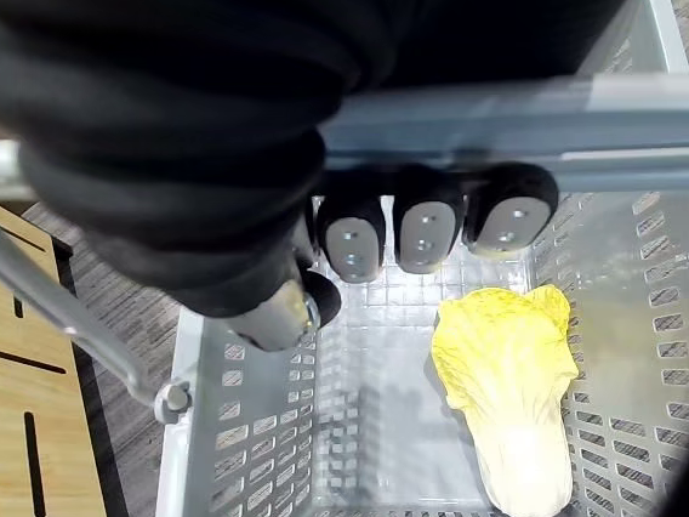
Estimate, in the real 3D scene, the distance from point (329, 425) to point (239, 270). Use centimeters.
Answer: 26.9
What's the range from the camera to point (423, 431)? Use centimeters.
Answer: 28.7
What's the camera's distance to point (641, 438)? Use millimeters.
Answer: 164
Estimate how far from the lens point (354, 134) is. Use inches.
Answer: 2.9
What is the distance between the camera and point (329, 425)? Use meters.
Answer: 0.293
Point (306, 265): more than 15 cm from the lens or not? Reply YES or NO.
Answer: NO
